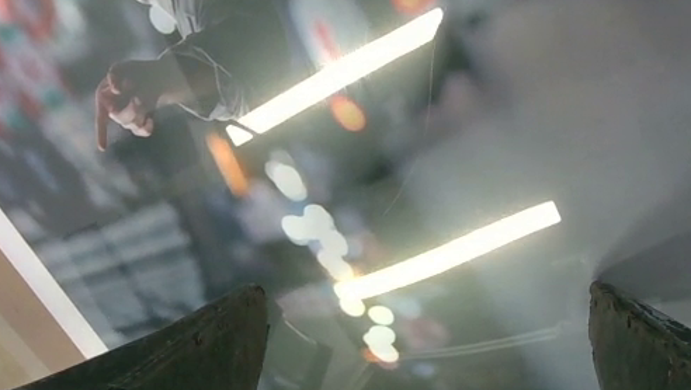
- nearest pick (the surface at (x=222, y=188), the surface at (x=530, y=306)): The surface at (x=530, y=306)
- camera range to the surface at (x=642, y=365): 4.1 in
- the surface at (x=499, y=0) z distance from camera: 4.8 in
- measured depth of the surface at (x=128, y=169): 7.8 in
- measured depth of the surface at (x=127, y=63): 7.0 in
